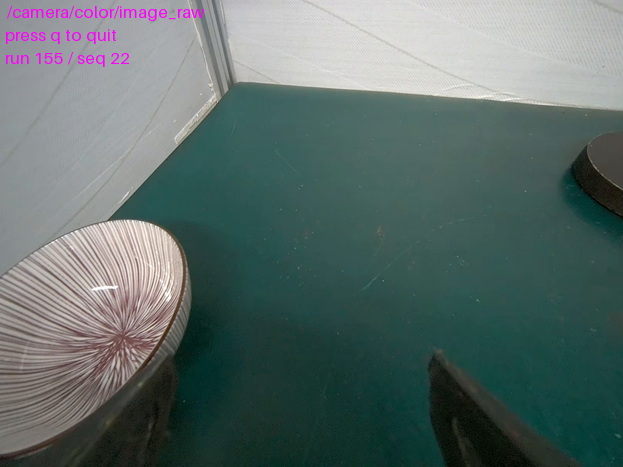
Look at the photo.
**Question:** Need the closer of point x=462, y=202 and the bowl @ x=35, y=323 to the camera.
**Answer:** The bowl @ x=35, y=323

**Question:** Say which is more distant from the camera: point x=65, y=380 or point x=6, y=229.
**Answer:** Point x=6, y=229

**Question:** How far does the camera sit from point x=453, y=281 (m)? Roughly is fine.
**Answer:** About 0.20 m

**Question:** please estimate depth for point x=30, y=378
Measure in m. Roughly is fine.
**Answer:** About 0.14 m

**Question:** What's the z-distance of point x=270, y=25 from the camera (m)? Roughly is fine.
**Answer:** About 0.37 m

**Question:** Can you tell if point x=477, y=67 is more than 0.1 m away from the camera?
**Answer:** Yes

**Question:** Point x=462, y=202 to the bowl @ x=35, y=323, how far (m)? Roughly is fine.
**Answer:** About 0.33 m

